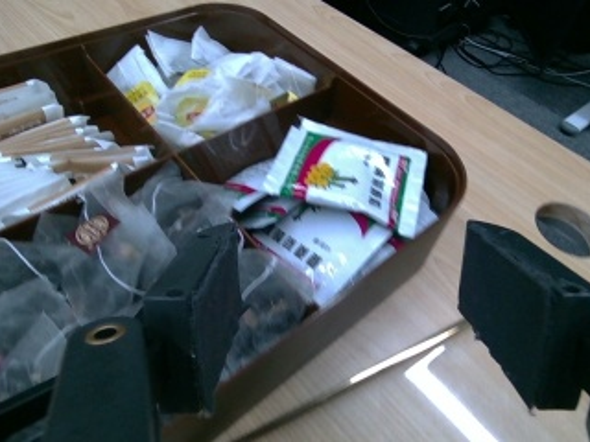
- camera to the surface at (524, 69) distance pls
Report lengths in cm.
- Roughly 164 centimetres.
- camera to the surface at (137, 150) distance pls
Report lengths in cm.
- Roughly 22 centimetres.
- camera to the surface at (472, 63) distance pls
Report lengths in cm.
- Roughly 165 centimetres.
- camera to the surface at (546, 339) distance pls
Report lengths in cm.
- Roughly 7 centimetres.
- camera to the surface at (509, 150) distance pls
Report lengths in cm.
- Roughly 33 centimetres.
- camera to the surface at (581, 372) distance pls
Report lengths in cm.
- Roughly 7 centimetres.
